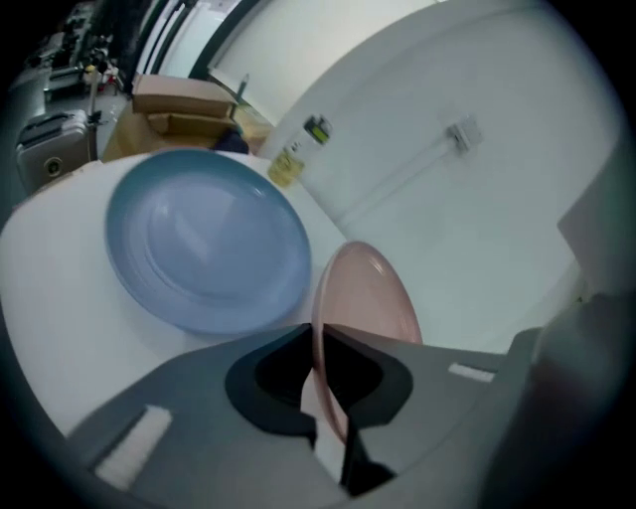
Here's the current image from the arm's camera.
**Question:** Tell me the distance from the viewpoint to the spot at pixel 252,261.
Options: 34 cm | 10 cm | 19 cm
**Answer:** 19 cm

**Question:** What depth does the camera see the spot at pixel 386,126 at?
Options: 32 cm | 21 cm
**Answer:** 32 cm

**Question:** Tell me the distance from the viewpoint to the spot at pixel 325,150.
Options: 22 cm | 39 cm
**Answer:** 39 cm

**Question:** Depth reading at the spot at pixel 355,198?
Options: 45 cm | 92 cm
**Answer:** 45 cm

